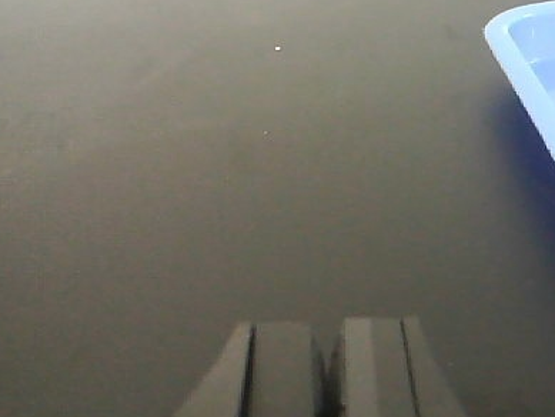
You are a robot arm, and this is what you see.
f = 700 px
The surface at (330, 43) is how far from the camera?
50.8 centimetres

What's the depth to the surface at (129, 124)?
45.6 centimetres

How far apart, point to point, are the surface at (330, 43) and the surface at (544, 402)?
33.1 centimetres

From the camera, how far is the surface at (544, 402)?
24.1 centimetres

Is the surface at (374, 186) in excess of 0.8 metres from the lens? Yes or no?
No

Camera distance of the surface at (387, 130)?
39.9 centimetres

